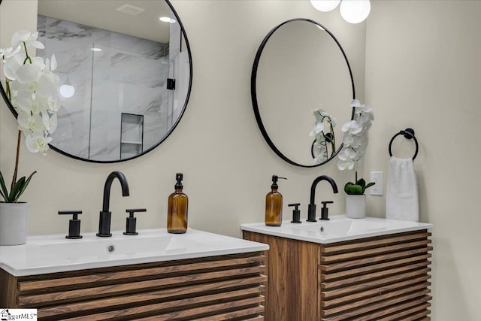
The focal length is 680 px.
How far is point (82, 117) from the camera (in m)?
2.430
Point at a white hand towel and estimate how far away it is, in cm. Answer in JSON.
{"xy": [402, 191], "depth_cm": 308.9}
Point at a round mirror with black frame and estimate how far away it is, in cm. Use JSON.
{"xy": [300, 87], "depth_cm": 303.4}
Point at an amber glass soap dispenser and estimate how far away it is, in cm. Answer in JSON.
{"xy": [177, 208], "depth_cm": 250.0}
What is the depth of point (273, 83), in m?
2.936
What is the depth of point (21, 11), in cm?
234.0
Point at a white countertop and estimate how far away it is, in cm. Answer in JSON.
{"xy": [337, 228], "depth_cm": 295.6}
